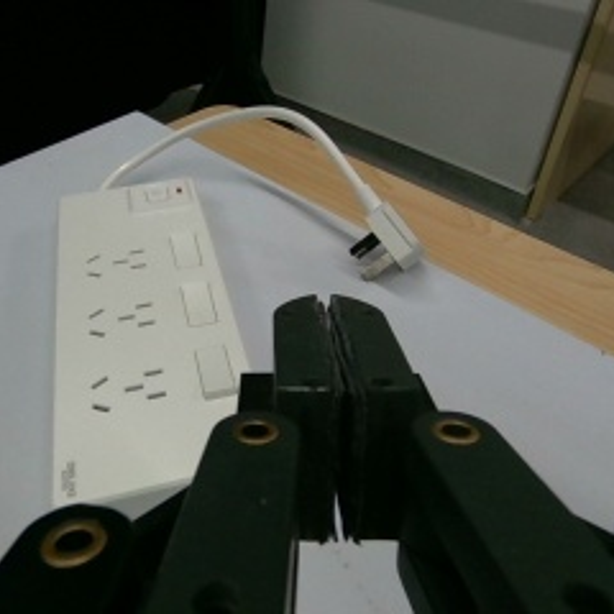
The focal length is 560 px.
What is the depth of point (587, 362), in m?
0.276
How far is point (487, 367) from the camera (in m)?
0.274
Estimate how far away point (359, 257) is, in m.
0.327
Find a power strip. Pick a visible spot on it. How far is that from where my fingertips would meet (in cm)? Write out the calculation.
Where the fingertips would meet: at (319, 339), depth ≈ 11.2 cm
Power strip: at (134, 336), depth ≈ 25.9 cm
Ahead = object depth − fingertip depth = 25.9 − 11.2 = 14.7 cm
Right of the fingertips ≈ -7.4 cm
Down from the fingertips ≈ 0.7 cm
Total distance = √(ahead² + right² + down²) = √(14.7² + (-7.4)² + 0.7²) = 16.5 cm
